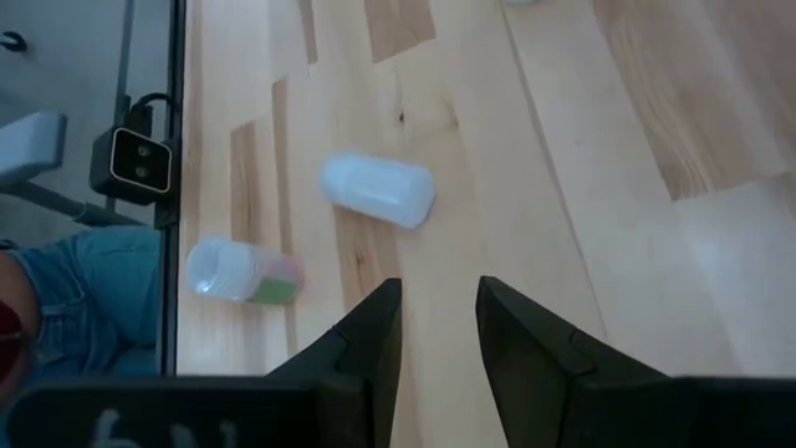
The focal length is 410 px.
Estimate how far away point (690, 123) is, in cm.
18.7
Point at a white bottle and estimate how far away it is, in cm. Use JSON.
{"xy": [382, 187], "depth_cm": 21.5}
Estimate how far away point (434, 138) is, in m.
0.242
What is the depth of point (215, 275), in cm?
20.6
